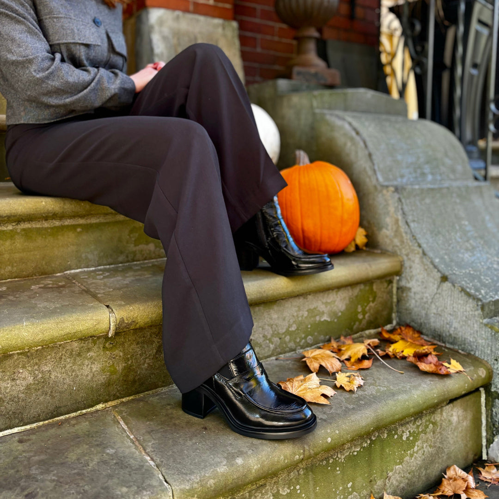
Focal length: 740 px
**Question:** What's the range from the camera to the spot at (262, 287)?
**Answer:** 1.68 meters

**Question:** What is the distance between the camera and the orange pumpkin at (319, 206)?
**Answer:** 1.95 meters

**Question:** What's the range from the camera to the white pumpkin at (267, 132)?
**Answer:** 2.21 meters

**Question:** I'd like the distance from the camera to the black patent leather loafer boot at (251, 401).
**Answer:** 1.41 meters

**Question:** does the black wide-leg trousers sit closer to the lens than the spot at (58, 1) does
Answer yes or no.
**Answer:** yes

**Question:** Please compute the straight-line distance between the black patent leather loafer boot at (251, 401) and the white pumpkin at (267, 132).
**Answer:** 1.03 meters

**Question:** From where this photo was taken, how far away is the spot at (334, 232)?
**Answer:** 1.95 meters

